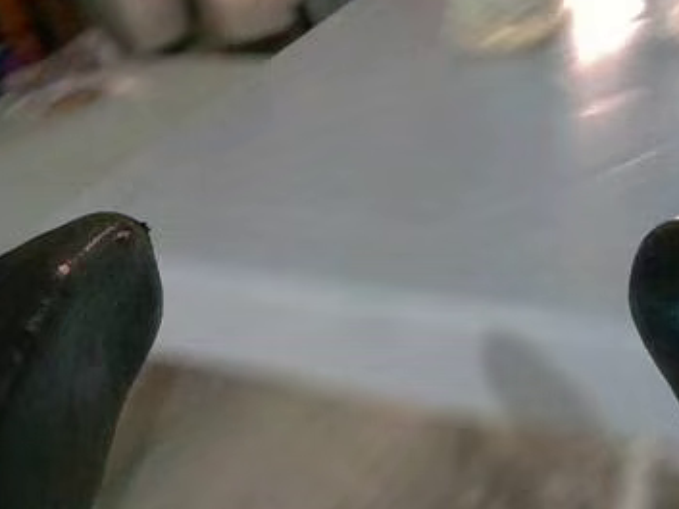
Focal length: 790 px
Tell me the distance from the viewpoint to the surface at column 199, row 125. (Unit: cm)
40.9 cm
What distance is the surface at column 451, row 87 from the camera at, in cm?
38.4 cm
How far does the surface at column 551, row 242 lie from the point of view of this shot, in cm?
24.9 cm
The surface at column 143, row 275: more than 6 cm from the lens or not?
Yes
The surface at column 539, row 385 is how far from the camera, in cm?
21.5 cm
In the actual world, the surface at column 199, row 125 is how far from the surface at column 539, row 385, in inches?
10.0 in
